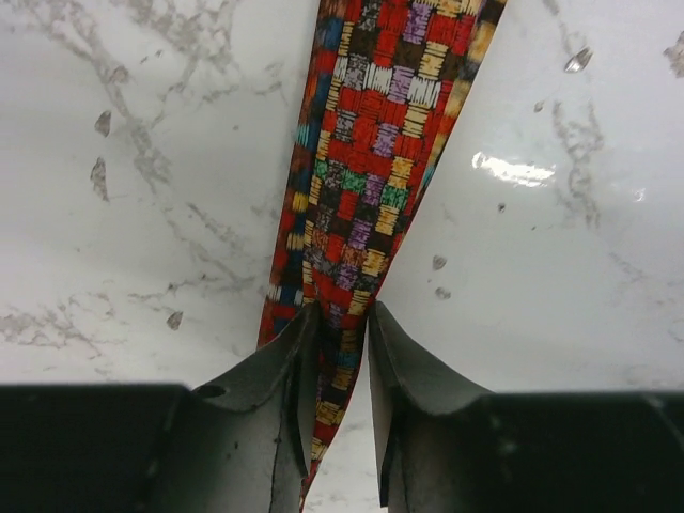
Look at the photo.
In this image, the depth of the spot at pixel 640,373 is roughly 14.9 cm.
The spot at pixel 118,370 appears at a camera distance of 19.3 cm.
The spot at pixel 406,356 lies at roughly 9.3 cm from the camera.
The scene depth at the spot at pixel 370,324 is 13.3 cm.
